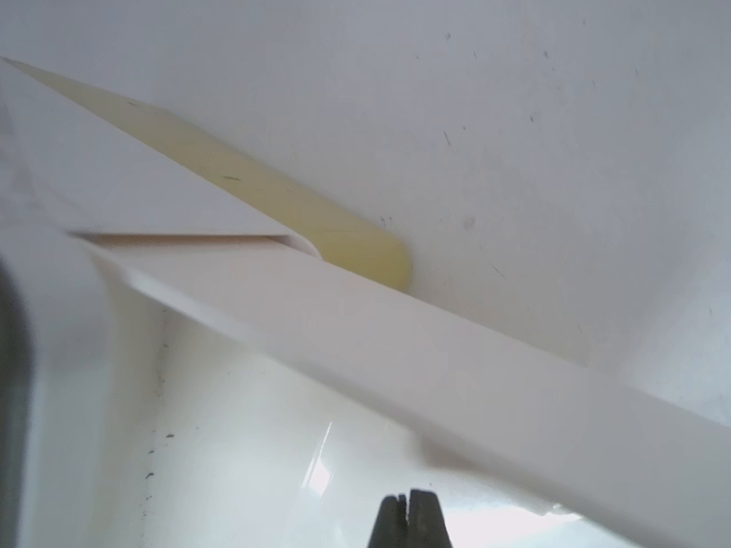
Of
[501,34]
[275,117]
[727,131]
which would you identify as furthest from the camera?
[275,117]

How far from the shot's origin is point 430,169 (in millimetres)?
178

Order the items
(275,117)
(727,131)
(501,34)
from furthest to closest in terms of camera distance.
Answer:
(275,117)
(501,34)
(727,131)

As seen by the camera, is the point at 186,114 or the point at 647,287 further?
the point at 186,114

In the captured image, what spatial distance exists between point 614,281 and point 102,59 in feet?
1.041

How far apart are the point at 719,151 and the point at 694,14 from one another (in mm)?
46

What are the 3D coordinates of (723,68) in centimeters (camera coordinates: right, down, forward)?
(12.6, -6.8, 13.5)

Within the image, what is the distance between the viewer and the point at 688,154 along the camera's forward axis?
14.1 cm

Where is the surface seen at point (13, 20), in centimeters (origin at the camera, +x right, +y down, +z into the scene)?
(-25.6, -17.2, 28.2)

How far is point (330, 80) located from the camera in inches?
7.57

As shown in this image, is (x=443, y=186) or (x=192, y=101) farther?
(x=192, y=101)

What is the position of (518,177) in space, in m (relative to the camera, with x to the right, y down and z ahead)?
(0.066, -0.038, 0.164)

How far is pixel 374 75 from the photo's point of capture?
184 mm

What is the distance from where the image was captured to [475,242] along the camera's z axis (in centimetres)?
17.3

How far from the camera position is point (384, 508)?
82 mm

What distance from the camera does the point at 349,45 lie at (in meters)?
0.187

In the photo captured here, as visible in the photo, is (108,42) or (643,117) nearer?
(643,117)

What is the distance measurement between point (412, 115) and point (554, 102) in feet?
0.194

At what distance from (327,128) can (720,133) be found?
159mm

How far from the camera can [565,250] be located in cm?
16.0

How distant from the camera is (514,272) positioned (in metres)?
0.168

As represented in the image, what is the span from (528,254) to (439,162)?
5.5 centimetres
